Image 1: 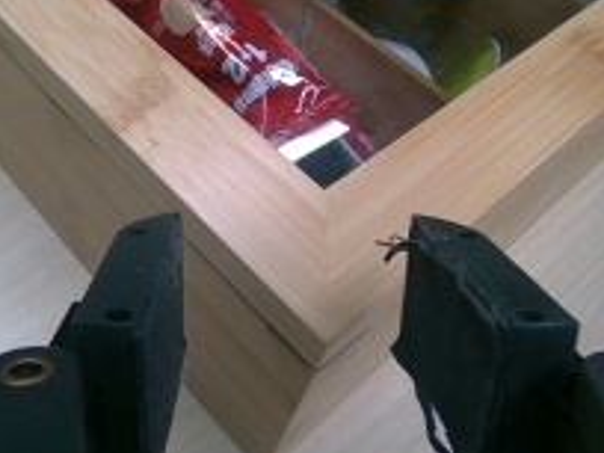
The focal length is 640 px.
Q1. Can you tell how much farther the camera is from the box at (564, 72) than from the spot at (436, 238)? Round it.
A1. 0.07 metres

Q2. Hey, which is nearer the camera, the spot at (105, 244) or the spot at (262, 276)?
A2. the spot at (262, 276)

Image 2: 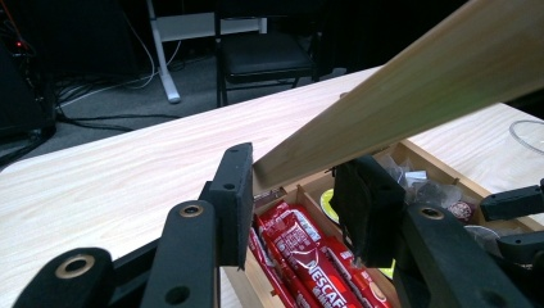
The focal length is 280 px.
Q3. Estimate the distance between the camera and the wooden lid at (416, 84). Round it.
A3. 0.05 metres

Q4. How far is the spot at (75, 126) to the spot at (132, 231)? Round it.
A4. 1.53 metres

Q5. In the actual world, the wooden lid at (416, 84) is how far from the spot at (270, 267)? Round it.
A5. 0.19 metres

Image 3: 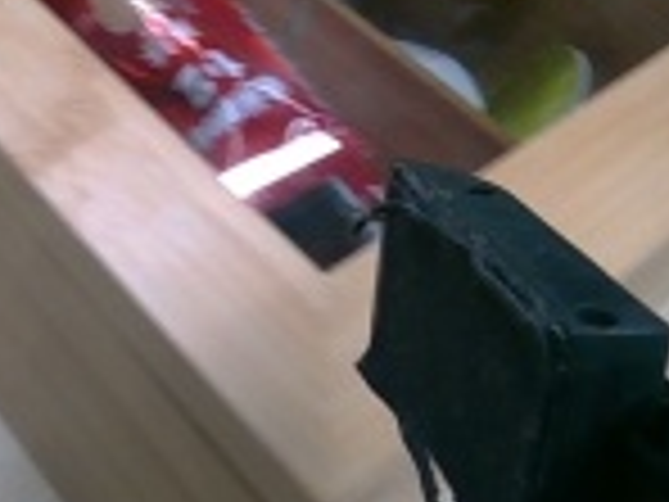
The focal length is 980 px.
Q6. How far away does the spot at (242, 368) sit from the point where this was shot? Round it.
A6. 0.13 metres

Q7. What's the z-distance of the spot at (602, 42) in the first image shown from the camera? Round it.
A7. 0.17 metres

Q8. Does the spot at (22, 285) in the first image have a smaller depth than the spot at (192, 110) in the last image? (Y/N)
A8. N

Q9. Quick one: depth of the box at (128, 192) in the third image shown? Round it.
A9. 0.14 metres

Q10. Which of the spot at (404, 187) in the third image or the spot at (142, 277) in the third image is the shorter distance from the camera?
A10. the spot at (404, 187) in the third image

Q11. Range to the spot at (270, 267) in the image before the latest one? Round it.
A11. 0.20 metres

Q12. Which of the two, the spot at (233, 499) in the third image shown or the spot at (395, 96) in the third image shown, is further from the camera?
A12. the spot at (395, 96) in the third image shown

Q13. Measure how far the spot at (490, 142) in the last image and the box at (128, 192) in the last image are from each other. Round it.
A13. 0.07 metres

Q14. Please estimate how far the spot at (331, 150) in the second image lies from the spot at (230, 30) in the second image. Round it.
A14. 2.12 metres

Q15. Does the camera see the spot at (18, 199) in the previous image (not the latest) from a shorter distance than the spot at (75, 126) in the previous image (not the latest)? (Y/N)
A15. Y

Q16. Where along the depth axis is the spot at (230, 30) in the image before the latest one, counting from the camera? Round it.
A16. 1.98 metres

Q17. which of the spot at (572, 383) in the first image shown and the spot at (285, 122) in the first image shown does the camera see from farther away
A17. the spot at (285, 122) in the first image shown

